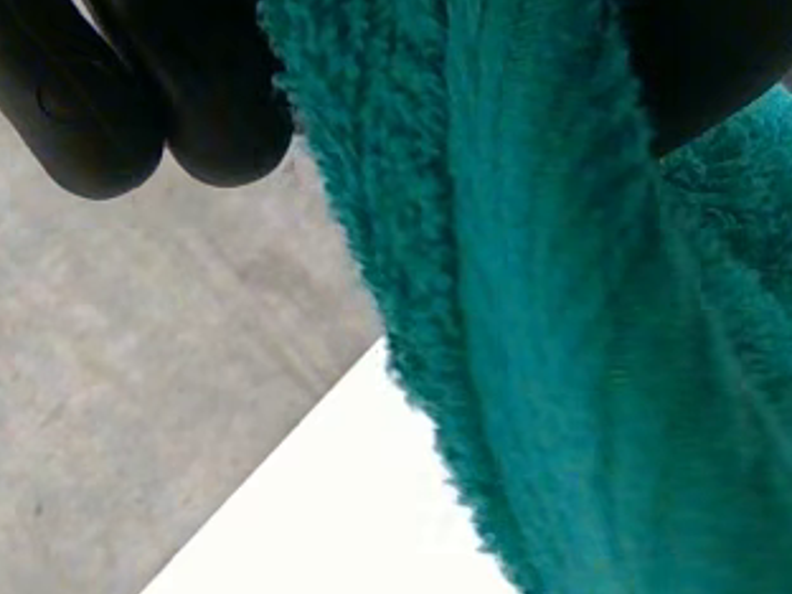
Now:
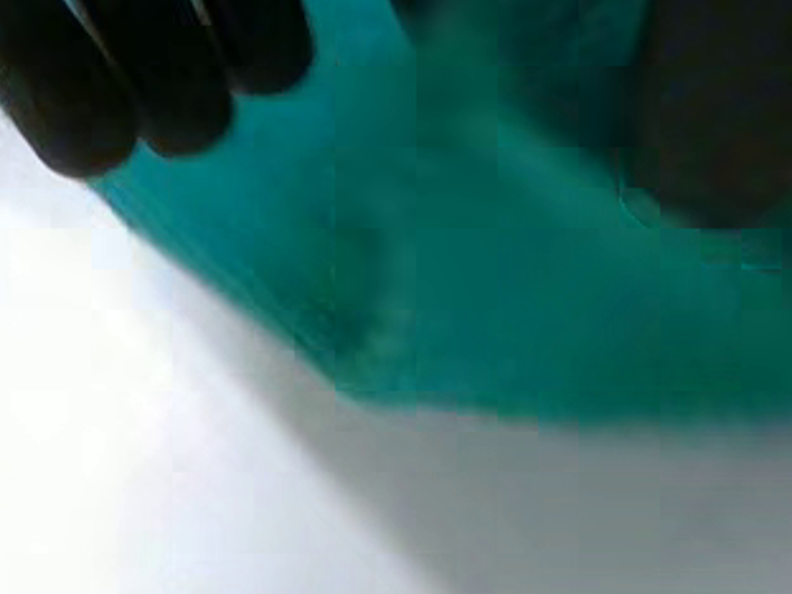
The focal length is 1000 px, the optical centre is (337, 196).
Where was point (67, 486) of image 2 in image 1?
out of view
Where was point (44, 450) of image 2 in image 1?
out of view
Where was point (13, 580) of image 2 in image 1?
out of view
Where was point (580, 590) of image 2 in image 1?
out of view
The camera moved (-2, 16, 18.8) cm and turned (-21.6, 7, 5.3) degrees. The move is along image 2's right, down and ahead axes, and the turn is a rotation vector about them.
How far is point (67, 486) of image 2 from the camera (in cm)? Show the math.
Match in image 1: out of view, so can't triangulate
Depth by eye ≈ 24.9 cm
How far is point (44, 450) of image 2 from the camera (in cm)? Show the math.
Match in image 1: out of view, so can't triangulate
Depth by eye ≈ 26.6 cm
